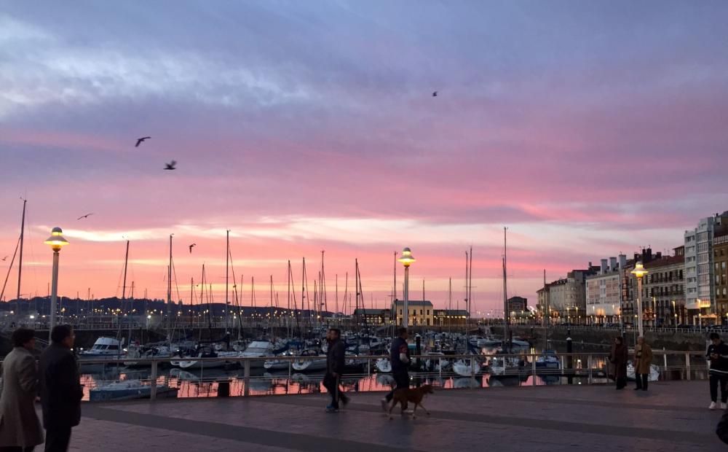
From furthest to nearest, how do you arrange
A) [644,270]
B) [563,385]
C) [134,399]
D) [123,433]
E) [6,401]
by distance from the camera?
[644,270] → [563,385] → [134,399] → [123,433] → [6,401]

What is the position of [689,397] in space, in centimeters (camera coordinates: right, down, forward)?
(952, 501, 2097)

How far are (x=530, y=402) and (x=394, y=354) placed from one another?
464 cm

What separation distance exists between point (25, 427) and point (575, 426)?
422 inches

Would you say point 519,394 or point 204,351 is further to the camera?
point 204,351

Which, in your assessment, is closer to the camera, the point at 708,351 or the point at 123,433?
the point at 123,433

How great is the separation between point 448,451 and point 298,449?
2.51 meters

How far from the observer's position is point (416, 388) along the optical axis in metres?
16.3

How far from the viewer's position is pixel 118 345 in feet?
261

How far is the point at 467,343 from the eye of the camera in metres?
79.9

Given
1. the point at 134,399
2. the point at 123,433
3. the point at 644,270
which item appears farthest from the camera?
the point at 644,270

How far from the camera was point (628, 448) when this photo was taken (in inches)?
482

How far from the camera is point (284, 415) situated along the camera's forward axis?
1639 centimetres

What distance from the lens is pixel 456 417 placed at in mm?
16203

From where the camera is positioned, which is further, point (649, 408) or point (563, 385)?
point (563, 385)

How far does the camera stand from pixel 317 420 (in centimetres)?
1566

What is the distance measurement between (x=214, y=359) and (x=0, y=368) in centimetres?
1088

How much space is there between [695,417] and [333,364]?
333 inches

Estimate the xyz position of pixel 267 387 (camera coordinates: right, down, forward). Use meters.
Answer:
(-7.41, 12.39, 55.16)

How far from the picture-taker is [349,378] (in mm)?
23000

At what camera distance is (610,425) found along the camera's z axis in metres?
15.1

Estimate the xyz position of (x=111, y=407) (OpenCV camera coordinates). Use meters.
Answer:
(-6.17, 4.42, 17.55)

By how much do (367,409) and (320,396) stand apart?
325cm
